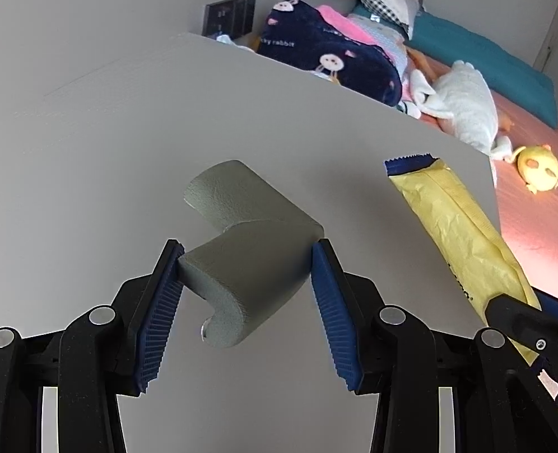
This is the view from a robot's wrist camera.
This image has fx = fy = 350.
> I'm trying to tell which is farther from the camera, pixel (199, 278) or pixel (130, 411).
pixel (130, 411)
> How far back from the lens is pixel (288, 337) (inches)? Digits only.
8
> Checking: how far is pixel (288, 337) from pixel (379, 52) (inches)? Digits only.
24
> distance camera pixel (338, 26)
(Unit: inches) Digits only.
25
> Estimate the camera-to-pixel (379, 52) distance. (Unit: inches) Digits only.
24
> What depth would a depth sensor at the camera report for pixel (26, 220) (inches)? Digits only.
8
